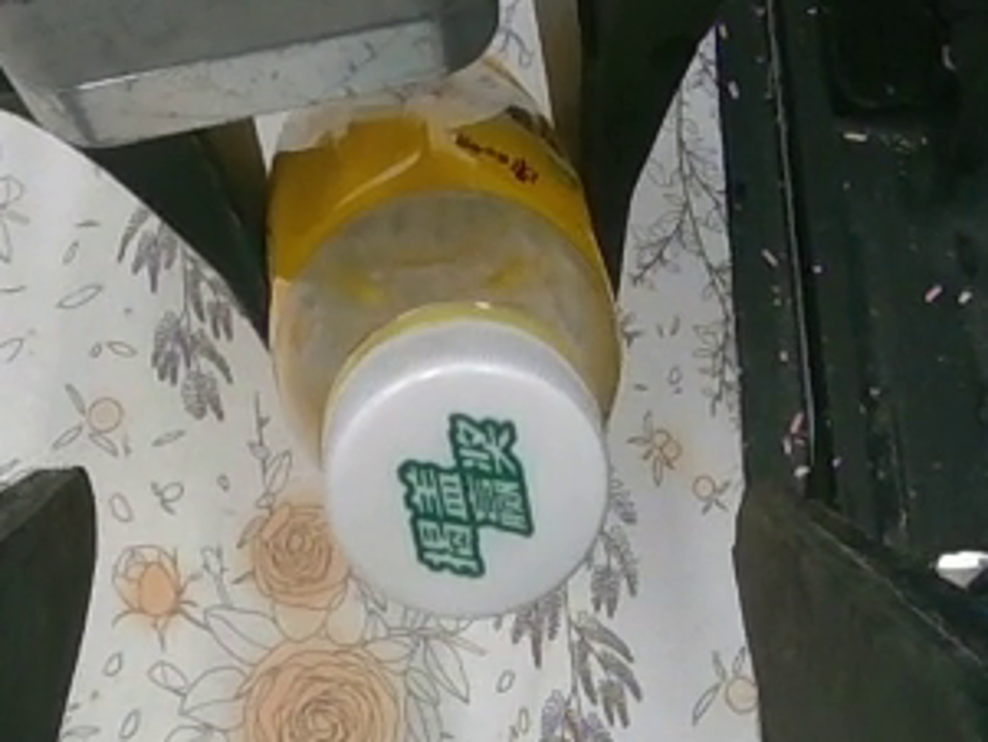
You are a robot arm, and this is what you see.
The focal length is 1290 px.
Input: If objects were handed over in order from the top of the image to the bottom, which of the small yellow bottle located at (411, 261) or the white cap located at (464, 438) would be handed over last?
Output: The white cap.
Input: Suppose the image is rotated 180 degrees. Which of the small yellow bottle located at (411, 261) or the white cap located at (464, 438) would end up nearer the top edge?
Output: The white cap.
